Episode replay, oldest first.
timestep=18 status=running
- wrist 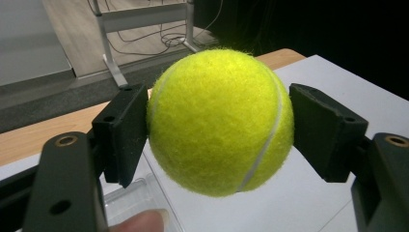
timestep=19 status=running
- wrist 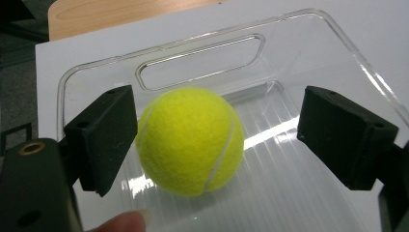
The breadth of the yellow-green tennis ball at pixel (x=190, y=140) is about 0.06 m.
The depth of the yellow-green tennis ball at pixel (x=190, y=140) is 0.11 m.
